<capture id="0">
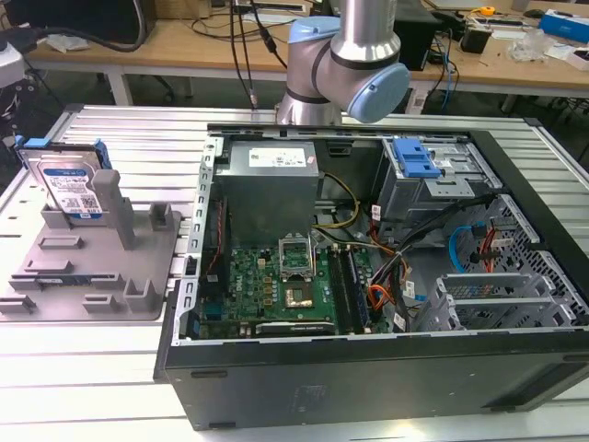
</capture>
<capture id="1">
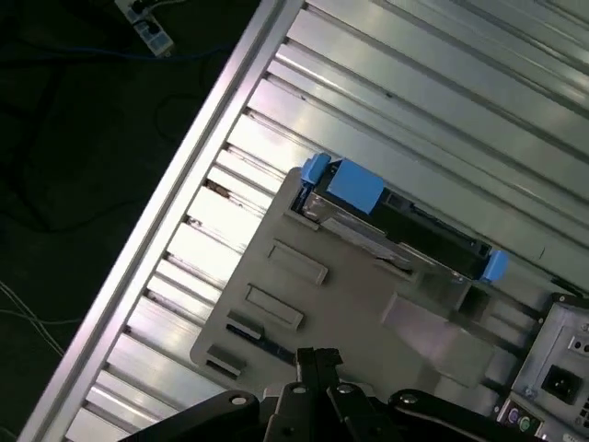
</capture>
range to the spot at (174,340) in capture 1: 0.345m
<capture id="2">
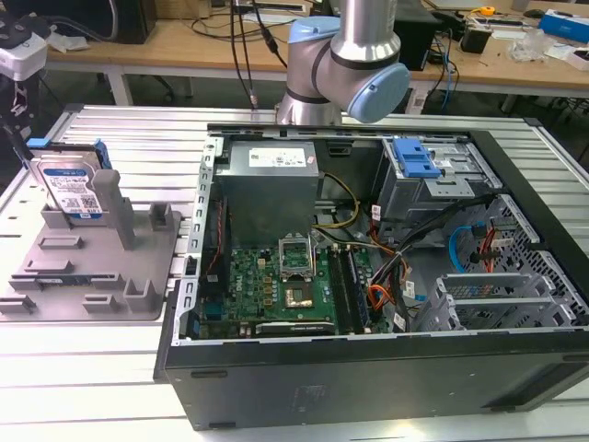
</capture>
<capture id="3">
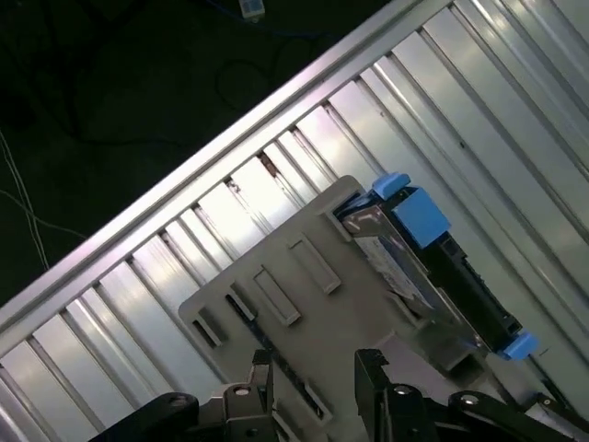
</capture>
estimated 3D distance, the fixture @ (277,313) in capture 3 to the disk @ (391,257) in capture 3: 0.129m
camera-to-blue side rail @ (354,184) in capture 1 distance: 0.191m
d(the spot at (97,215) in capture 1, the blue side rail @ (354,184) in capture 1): 1.192m
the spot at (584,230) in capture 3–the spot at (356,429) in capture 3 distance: 0.290m
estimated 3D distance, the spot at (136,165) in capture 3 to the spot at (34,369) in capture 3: 0.945m
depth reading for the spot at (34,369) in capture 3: 0.339m
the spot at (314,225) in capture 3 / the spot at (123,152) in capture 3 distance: 1.045m
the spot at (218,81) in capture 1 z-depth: 0.354m
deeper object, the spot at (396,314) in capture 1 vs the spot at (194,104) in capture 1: The spot at (194,104) in capture 1
